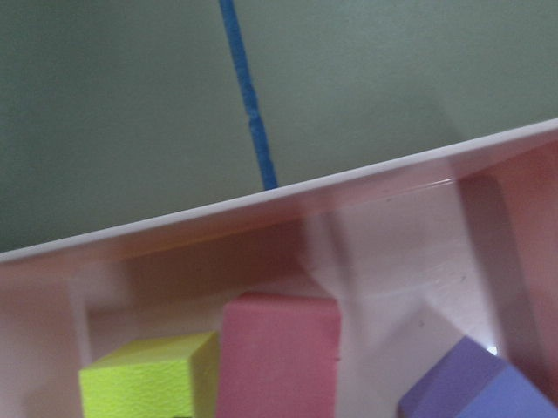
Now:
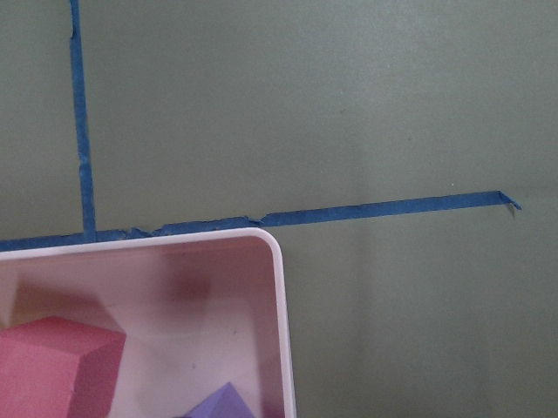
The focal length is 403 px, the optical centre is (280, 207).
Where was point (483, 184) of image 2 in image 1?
out of view
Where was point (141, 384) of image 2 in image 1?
[363, 353]
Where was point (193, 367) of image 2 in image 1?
[421, 324]
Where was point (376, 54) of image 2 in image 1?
out of view
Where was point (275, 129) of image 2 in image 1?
[468, 48]
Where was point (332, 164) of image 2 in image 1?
[541, 76]
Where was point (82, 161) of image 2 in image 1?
[251, 116]
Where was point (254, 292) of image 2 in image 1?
[478, 230]
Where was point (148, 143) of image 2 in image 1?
[324, 85]
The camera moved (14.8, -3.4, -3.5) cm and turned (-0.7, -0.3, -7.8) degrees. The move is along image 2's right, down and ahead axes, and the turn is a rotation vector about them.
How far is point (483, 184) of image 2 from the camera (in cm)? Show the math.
Match in image 1: out of view, so can't triangulate
Estimated depth: about 29.1 cm
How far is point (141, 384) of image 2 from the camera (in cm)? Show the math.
Match in image 1: (363, 353)
Lens distortion: small
Corrected for the turn = (363, 353) rotated by (0.7, 0.3, 7.8) degrees = (345, 358)
Parallax in x = 345 - 141 = 204 px
Pixels from centre = 345 - 280 = 65 px
Depth = (focal length * move right - pixels from centre * move ahead) / parallax = (403 * 14.8 - 65 * (-3.5)) / 204 = (5964.4 - (-227.5)) / 204 = 6191.9 / 204 = 30.4 cm
